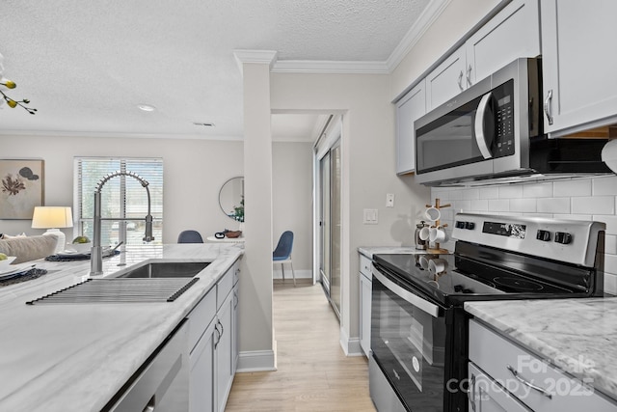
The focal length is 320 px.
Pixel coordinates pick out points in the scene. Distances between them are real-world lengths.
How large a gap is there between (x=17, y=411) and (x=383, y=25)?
232 cm

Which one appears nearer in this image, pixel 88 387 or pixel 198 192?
pixel 88 387

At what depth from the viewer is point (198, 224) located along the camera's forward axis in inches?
209

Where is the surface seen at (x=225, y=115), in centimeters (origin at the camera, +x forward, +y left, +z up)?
(412, 107, 116)

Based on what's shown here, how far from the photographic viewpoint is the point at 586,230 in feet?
3.79

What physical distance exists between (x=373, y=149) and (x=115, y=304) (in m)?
2.07

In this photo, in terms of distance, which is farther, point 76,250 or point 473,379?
point 76,250

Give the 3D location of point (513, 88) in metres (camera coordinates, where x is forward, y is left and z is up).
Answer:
(1.18, -0.75, 0.43)

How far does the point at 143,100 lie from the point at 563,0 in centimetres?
367

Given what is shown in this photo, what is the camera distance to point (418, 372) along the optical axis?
131 centimetres

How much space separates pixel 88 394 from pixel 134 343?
20 cm

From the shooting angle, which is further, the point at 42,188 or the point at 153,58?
the point at 42,188

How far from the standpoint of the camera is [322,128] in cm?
423

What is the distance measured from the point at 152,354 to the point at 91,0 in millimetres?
1955

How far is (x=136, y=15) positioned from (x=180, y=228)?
3832 millimetres

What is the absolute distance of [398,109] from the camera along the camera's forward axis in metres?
2.54

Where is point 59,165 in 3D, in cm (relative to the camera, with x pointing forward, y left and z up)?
(502, 389, 63)

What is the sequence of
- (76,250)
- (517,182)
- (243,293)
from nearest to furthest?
(517,182), (76,250), (243,293)

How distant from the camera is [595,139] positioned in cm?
113

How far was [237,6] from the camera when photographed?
183 centimetres

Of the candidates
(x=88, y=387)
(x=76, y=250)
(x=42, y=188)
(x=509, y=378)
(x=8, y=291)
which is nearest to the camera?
(x=88, y=387)

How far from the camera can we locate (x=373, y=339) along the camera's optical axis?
6.42 feet

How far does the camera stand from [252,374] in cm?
231
